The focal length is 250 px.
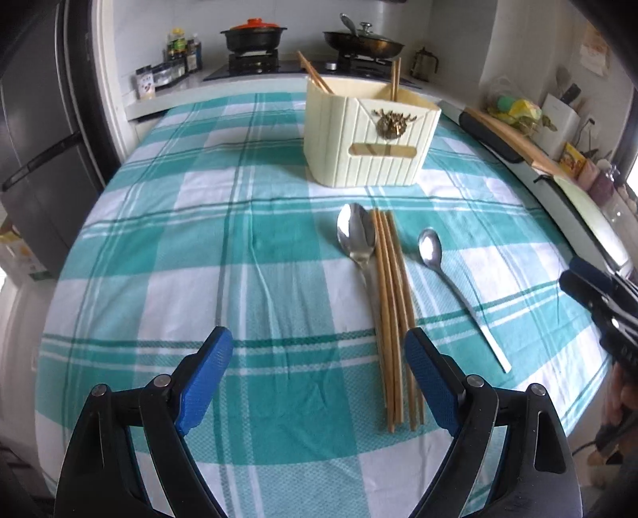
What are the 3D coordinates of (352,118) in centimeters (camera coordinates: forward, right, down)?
(23.5, 3.9, -15.9)

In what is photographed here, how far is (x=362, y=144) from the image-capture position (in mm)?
266

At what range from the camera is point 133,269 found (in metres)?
0.212

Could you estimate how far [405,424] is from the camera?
0.149 metres

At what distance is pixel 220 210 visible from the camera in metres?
0.274

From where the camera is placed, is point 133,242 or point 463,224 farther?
point 463,224

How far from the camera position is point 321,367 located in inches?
6.97

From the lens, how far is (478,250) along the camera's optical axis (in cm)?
27.0

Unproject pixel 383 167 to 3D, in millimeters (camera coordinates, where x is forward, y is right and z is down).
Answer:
(299, 88, -127)

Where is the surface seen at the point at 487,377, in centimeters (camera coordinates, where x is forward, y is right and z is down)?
(17.1, 15.9, 10.6)

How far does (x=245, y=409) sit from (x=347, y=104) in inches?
11.58

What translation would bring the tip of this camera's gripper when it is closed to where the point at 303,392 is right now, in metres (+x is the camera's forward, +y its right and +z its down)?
(0.034, -0.010, 0.060)

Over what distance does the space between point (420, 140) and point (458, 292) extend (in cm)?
19.5

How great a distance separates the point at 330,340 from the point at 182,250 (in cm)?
17.5

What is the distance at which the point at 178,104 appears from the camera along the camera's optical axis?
1.715 ft

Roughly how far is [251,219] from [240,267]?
0.067 metres

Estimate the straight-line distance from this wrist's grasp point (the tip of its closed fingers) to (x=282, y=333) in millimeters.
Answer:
71

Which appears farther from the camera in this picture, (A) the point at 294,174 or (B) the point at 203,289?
(A) the point at 294,174

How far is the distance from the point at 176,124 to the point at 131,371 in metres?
0.551

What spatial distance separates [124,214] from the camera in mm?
261

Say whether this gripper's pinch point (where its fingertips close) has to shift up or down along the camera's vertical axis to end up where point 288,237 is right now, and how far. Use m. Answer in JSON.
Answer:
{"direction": "up", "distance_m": 0.062}

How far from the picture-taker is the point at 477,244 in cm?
27.7

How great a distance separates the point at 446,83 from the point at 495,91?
29.2 cm

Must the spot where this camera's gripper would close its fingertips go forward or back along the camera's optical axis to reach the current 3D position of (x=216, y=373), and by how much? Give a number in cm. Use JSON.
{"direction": "back", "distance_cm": 3.7}

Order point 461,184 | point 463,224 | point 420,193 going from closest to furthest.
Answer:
point 463,224
point 420,193
point 461,184

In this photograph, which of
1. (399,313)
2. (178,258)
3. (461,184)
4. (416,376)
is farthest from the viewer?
(461,184)

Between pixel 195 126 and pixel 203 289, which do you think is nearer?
pixel 203 289
